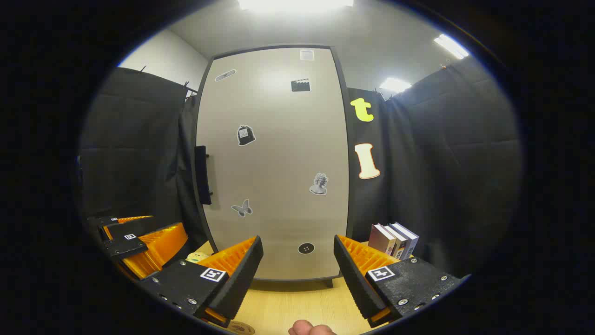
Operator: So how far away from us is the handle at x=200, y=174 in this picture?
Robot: 31.2 cm
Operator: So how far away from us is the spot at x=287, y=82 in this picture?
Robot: 31.8 cm
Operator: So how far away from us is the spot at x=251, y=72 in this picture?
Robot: 31.5 cm
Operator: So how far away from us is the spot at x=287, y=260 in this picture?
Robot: 36.1 cm
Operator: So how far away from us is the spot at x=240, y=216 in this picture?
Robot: 34.6 cm
